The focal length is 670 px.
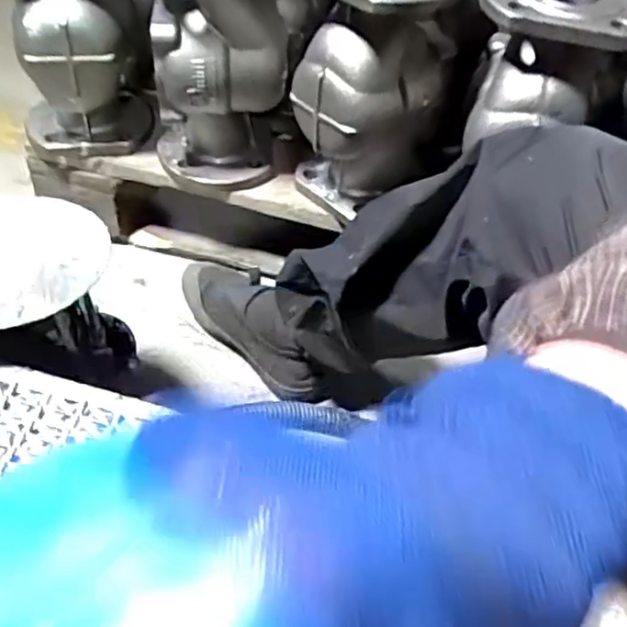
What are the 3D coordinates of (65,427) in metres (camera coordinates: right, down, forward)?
(-0.186, 0.085, 0.506)

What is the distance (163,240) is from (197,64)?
0.296 metres

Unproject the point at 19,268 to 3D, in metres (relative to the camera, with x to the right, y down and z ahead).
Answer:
(-0.243, -0.037, 0.548)

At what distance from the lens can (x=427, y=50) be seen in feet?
2.356

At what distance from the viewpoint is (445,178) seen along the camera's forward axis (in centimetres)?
50.4

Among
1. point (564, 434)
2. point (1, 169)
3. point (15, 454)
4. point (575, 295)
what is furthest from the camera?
point (1, 169)

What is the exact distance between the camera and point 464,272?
1.562ft

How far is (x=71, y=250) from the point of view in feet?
1.879

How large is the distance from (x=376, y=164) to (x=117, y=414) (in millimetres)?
424

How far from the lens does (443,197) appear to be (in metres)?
0.511

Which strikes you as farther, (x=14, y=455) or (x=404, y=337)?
(x=404, y=337)

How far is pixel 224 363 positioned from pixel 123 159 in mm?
290

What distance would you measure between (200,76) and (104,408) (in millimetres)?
389

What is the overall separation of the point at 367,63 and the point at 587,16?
0.209 meters

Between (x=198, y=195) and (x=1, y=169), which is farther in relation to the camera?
(x=1, y=169)

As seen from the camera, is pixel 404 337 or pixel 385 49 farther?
pixel 385 49

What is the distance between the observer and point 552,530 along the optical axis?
0.127 meters

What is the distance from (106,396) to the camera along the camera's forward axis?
52.3 centimetres

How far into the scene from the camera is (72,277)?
558 mm

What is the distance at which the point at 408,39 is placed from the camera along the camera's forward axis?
0.673 metres

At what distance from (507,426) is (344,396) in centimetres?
61.9

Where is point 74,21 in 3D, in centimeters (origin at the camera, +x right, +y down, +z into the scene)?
(-25.7, -31.4, 69.9)

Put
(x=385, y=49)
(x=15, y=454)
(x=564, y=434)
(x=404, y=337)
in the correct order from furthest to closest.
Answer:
1. (x=385, y=49)
2. (x=404, y=337)
3. (x=15, y=454)
4. (x=564, y=434)
